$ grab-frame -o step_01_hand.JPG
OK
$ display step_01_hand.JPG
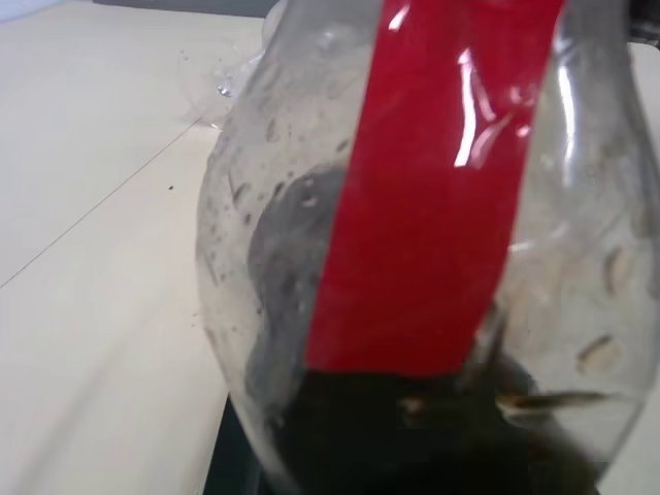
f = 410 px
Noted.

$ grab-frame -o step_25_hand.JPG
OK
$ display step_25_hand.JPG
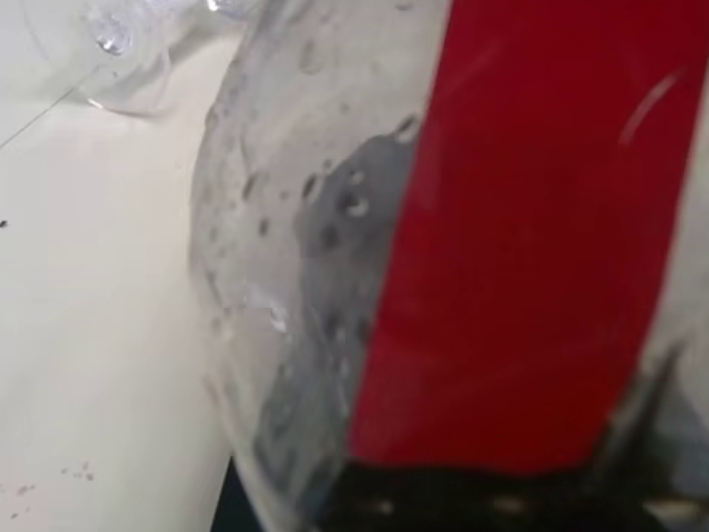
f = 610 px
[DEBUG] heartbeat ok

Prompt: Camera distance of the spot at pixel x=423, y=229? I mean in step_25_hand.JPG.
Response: 0.062m

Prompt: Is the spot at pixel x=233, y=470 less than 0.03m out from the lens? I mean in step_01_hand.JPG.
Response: no

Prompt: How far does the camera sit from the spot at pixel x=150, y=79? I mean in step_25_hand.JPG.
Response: 0.271m

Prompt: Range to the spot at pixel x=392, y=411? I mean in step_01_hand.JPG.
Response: 0.060m

